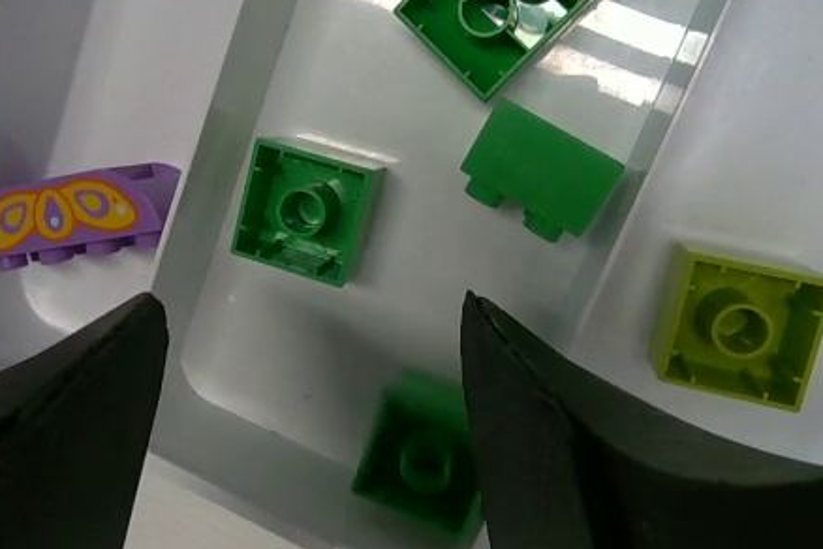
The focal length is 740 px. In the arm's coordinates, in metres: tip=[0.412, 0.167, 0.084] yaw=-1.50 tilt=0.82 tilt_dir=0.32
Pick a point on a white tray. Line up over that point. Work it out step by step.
White tray: pixel (194, 49)
Spot straight below the gripper: (379, 267)
Error right in the image ≈ -0.056 m
Error up in the image ≈ 0.063 m
Image right, in the arm's axes = (cos(yaw), sin(yaw)) = (cos(-1.50), sin(-1.50)) = (0.071, -0.997)
Image up, in the arm's axes = (-sin(yaw), cos(yaw)) = (0.997, 0.071)
Move = error right * image right + error up * image up = -0.056 * (0.071, -0.997) + 0.063 * (0.997, 0.071) = (0.059, 0.060) m
Target = tip + move = (0.412, 0.167) + (0.059, 0.060) = (0.471, 0.227) m
Length of the move = sqrt(0.059^2 + 0.060^2) = 0.084 m
Already lined up (within 0.02 m)? 0.084 >= 0.02, so no
